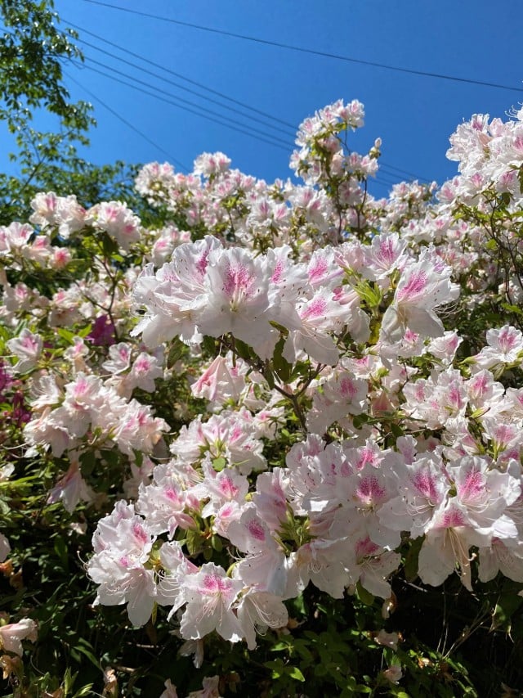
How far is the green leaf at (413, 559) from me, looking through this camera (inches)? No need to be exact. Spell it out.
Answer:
twenty inches
